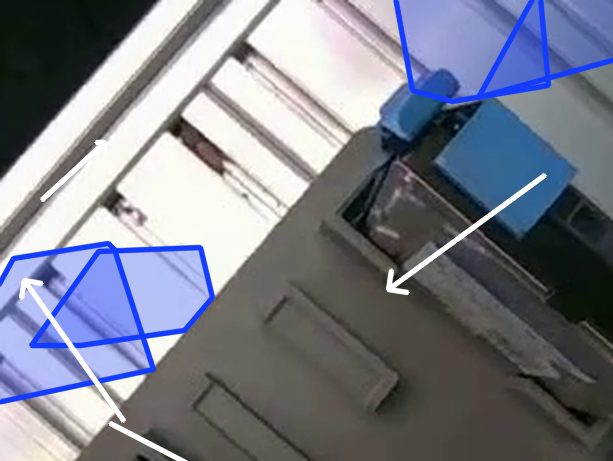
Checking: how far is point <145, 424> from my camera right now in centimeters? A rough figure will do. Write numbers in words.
Thirty-three centimetres
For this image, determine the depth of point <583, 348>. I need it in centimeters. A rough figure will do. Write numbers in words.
Twenty centimetres
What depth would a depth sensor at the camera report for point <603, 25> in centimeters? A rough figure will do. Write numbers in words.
Thirty-six centimetres
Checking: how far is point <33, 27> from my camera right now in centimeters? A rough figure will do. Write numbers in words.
One hundred twenty-two centimetres
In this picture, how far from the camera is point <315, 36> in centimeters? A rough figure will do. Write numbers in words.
Thirty-six centimetres
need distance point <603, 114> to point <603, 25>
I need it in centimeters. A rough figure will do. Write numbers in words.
Four centimetres
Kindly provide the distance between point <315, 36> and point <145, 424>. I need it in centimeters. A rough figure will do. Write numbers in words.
Seventeen centimetres
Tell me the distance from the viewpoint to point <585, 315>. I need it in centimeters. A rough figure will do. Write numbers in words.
Nineteen centimetres
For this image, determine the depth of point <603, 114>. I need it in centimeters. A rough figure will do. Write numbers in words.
Thirty-five centimetres
